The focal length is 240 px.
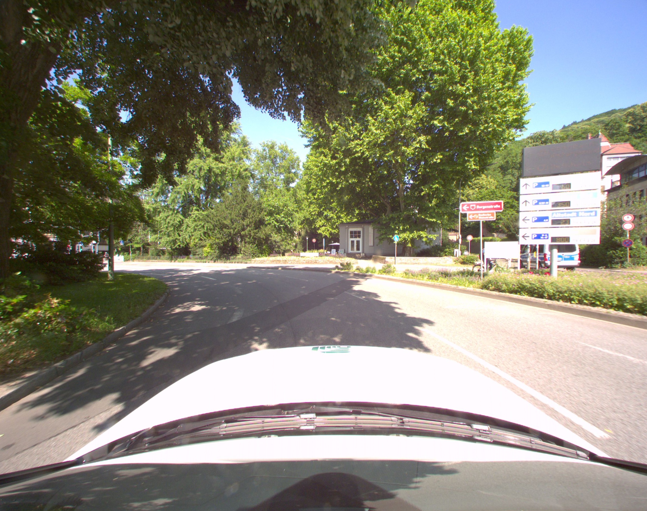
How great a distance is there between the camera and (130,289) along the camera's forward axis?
9683mm

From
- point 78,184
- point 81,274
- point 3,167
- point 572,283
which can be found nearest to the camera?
point 3,167

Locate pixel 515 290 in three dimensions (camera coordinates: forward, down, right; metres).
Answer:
(7.75, 1.16, 5.99)

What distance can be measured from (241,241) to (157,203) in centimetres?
1515

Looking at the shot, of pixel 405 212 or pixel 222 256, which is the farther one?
pixel 222 256

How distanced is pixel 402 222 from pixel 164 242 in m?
34.5

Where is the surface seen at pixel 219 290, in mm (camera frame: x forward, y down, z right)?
(10527, 1565, -4711)

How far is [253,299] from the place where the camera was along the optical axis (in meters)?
8.35

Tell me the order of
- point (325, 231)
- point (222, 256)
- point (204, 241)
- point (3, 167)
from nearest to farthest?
point (3, 167) → point (222, 256) → point (204, 241) → point (325, 231)

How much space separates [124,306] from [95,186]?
2.87 metres

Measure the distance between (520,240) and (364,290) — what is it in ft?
18.8

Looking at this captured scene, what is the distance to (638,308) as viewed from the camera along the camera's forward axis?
5210 millimetres

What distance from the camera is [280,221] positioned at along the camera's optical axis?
124 ft

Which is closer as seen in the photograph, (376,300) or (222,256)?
(376,300)

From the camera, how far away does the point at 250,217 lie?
3104cm

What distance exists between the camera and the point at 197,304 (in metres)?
7.71

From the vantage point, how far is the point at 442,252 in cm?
2943

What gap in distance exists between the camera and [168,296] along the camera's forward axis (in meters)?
9.25

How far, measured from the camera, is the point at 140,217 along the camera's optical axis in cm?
1332

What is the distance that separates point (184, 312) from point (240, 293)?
9.86 feet

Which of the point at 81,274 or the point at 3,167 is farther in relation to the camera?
the point at 81,274

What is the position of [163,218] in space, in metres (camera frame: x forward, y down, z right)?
(35.60, -5.19, -24.17)

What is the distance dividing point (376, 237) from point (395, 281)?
20372mm
